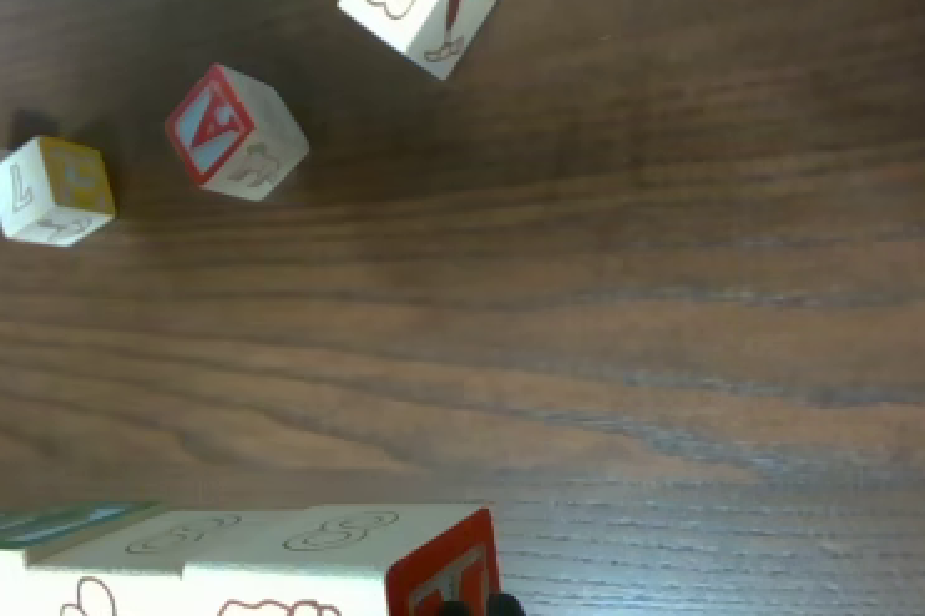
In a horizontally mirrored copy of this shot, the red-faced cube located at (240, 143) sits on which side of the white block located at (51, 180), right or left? left
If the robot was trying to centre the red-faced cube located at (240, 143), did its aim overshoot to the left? no
